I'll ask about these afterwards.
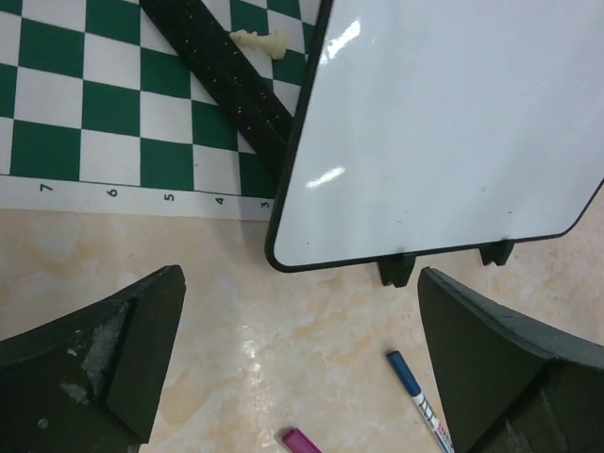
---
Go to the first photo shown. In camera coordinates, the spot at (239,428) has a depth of 270 millimeters.
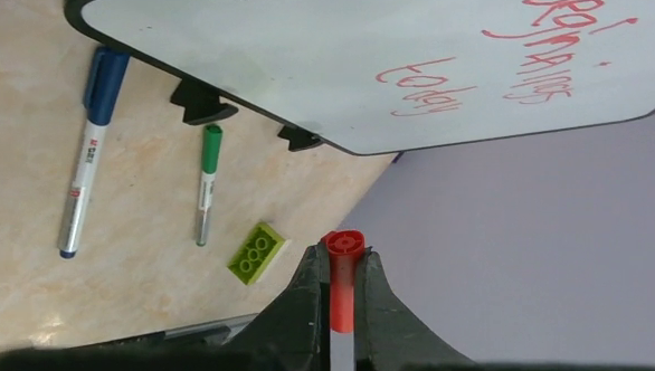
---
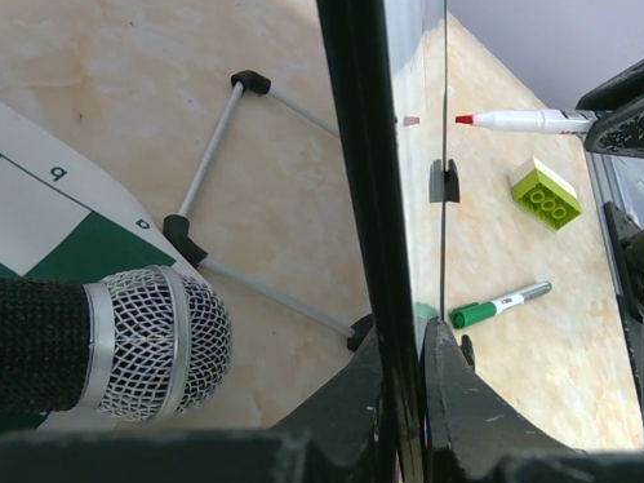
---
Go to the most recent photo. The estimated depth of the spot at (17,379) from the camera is 163 millimeters.
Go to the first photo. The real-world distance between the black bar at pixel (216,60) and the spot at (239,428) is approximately 261 millimeters.
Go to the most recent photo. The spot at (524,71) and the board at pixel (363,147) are 828 millimeters apart.
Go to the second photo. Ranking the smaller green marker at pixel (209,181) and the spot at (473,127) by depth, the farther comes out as the spot at (473,127).
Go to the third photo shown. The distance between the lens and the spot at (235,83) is 350 millimeters.
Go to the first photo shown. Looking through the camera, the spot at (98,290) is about 247 millimeters away.
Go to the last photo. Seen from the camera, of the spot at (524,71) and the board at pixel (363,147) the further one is the spot at (524,71).
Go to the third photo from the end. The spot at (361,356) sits 334 millimeters from the camera.
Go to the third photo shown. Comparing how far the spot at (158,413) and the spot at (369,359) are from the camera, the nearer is the spot at (369,359).
